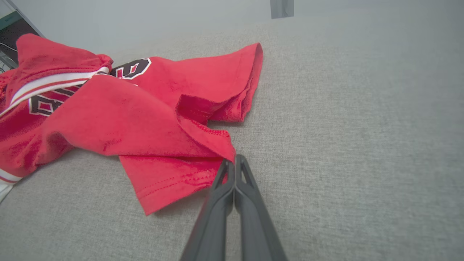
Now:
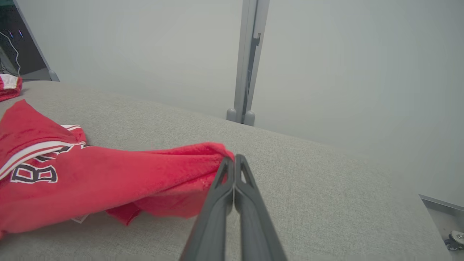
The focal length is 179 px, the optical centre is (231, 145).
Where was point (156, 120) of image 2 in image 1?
[204, 38]
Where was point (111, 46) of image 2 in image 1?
[118, 8]
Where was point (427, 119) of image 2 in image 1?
out of view
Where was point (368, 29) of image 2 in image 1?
out of view
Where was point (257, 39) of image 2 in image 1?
out of view
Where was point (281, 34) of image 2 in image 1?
out of view
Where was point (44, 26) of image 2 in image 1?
[49, 19]
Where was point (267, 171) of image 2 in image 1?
[389, 28]
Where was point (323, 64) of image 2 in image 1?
out of view
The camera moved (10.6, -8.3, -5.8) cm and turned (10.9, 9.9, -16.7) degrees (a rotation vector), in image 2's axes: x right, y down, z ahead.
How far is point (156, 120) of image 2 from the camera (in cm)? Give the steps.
Same point in image 1: (204, 38)
Lens distortion: small
Corrected for the turn = (204, 38) rotated by (-10.9, -9.9, 16.7) degrees = (201, 70)
Shift in y = 70 − 120 = -50 px
Pixels from centre = 70 − 145 = -75 px
Depth = (focal length × move down − pixels from centre × move ahead) / shift = (179 × (-8.3) − (-75) × (-5.8)) / (-50) = (-1485.7 − 435) / (-50) = -1920.7 / (-50) = 38.4 cm
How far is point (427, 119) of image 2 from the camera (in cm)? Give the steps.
Same point in image 1: out of view, so can't triangulate
Depth ≈ 51.0 cm
